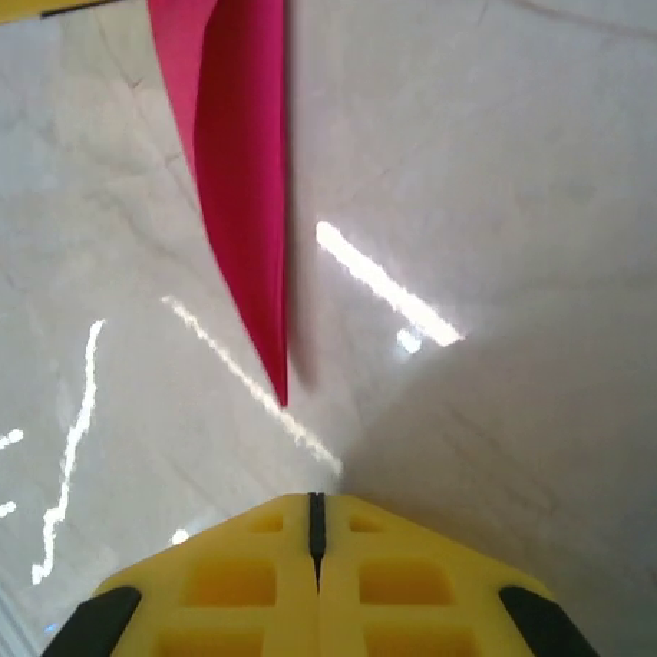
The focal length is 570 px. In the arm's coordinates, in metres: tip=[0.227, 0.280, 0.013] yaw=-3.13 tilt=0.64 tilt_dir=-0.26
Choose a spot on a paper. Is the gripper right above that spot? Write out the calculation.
Paper: at (220, 19)
Going straight down, the gripper lands at: (336, 511)
Gap right in the image ~ -0.016 m
Gap up in the image ~ 0.077 m
Image right, in the arm's axes = (cos(yaw), sin(yaw)) = (cos(-3.13), sin(-3.13)) = (-1.000, -0.012)
Image up, in the arm's axes = (-sin(yaw), cos(yaw)) = (0.012, -1.000)
Move = gap right * image right + gap up * image up = -0.016 * (-1.000, -0.012) + 0.077 * (0.012, -1.000) = (0.017, -0.077) m
Goal = tip + move = (0.227, 0.280) + (0.017, -0.077) = (0.244, 0.203) m
Distance to move = sqrt(0.017**2 + (-0.077)**2) = 0.079 m
Lined up (within 0.02 m)? 0.079 >= 0.02, so no
